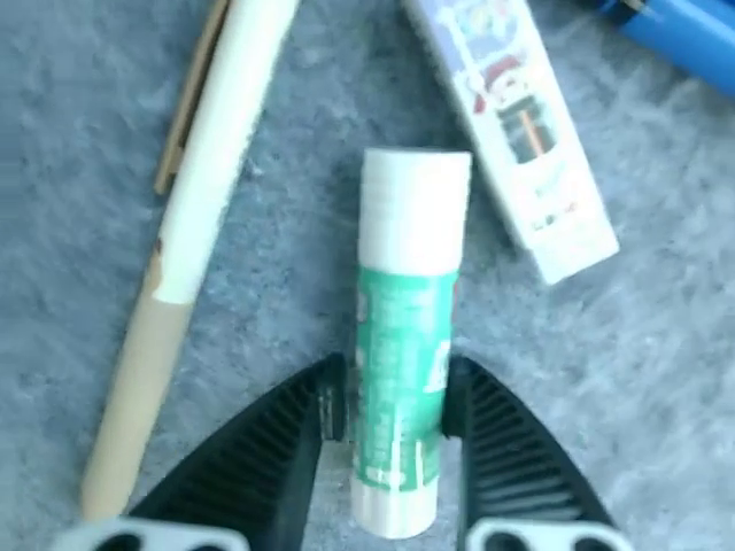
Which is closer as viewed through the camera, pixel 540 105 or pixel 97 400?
pixel 540 105

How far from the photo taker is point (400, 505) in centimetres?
10.9

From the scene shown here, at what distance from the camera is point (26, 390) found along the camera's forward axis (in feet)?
0.391

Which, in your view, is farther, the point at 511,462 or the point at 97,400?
the point at 97,400

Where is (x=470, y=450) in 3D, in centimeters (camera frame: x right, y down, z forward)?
(1.6, 3.1, 9.3)

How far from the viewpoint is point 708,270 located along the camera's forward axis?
11.6 cm

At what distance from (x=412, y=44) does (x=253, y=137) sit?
3.6 centimetres

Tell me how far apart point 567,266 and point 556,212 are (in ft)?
0.038

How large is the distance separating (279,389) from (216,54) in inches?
2.60

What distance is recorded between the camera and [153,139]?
104 millimetres

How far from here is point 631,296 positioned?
117 mm

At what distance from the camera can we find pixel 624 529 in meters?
0.136

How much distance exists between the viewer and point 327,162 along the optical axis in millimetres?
107

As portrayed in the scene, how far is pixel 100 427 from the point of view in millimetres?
121

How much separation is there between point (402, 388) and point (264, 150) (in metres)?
0.055

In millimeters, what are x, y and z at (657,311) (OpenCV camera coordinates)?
(63, 8, 119)

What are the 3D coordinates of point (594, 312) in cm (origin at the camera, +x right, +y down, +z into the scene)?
(4.8, 0.8, 11.8)

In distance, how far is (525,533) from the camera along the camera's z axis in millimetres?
73

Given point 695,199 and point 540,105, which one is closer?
point 540,105

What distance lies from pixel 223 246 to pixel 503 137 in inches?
2.42
